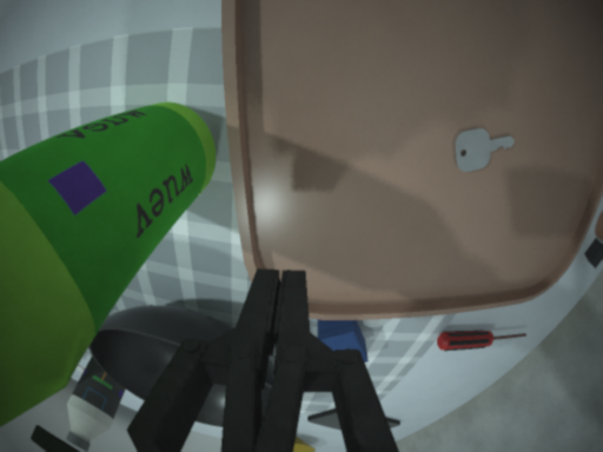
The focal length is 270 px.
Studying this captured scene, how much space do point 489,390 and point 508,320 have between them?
0.307 meters

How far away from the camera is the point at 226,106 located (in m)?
0.107

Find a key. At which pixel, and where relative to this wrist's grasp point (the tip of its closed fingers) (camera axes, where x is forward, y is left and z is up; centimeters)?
(476, 147), offset (1.1, -10.1, 6.5)

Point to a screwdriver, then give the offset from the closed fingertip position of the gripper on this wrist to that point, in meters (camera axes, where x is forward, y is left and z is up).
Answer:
(469,339), offset (0.088, -0.161, -0.080)

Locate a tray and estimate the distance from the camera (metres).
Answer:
(383, 151), 0.125 metres

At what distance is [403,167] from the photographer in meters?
0.129

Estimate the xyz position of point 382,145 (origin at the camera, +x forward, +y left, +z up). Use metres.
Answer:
(0.124, -0.040, 0.040)

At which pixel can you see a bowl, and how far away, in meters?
(151, 356), 0.221 meters

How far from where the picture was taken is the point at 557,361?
238 mm

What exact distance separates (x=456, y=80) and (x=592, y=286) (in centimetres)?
41.7

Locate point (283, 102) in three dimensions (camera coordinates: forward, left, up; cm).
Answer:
(11.5, 0.9, 5.8)

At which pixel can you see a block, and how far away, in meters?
(342, 336), 0.170 meters

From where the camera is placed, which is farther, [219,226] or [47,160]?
[219,226]

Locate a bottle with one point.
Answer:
[86, 234]

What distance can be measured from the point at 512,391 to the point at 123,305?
1.959 feet

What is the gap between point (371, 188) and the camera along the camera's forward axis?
136 mm

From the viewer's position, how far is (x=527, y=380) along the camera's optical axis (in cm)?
28.1

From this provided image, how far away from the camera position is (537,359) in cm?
27.9

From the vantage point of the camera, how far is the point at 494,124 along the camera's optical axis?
0.111 meters

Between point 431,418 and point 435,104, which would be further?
point 431,418

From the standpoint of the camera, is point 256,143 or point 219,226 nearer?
point 256,143

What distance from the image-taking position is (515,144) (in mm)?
115
